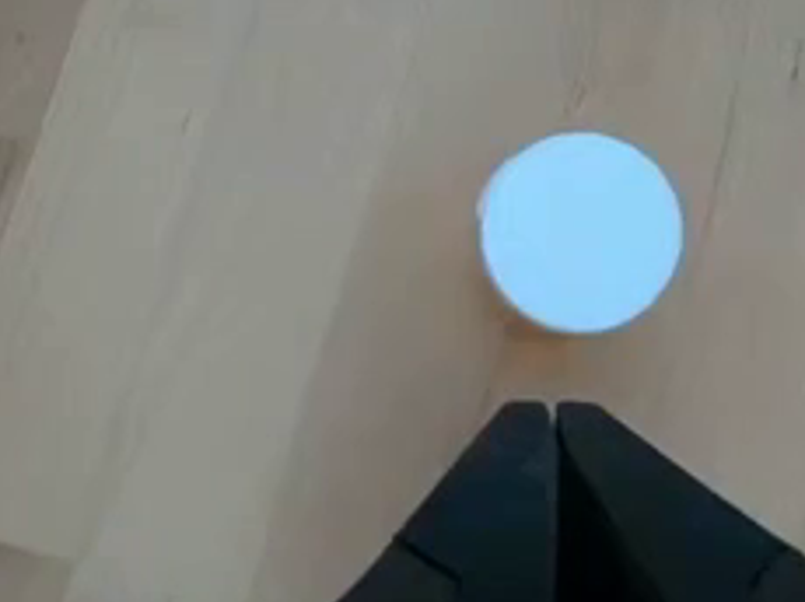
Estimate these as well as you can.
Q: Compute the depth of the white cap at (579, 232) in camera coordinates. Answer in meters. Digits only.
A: 0.252
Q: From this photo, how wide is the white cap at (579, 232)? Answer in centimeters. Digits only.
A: 4.5
